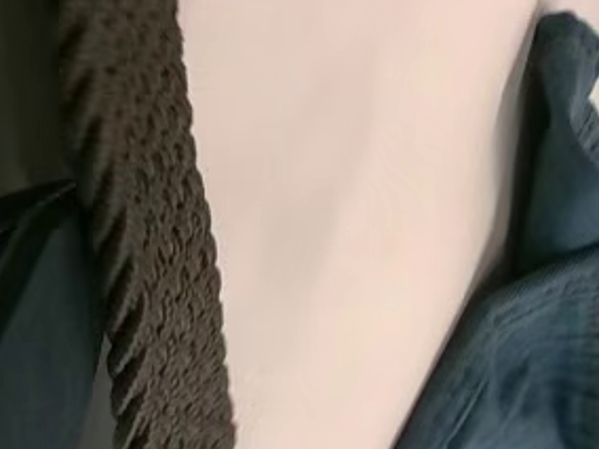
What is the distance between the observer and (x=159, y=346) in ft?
0.286

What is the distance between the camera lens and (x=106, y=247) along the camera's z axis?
0.262 feet

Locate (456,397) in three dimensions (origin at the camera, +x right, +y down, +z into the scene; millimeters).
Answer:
(44, 49, 235)

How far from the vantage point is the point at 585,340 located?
0.307 meters

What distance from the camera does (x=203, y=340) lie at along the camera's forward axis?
0.325 ft

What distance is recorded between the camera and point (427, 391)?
0.773ft

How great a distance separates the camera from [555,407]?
32.6 cm

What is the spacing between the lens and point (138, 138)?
0.264 ft

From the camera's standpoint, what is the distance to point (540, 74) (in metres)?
0.277

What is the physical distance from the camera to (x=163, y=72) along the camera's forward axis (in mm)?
83

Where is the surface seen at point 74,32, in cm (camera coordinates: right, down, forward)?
(-2.0, -1.7, 7.3)

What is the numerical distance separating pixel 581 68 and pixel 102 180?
0.230m

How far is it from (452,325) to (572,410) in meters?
0.110

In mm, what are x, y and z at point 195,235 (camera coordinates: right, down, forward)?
(-11, 1, 92)
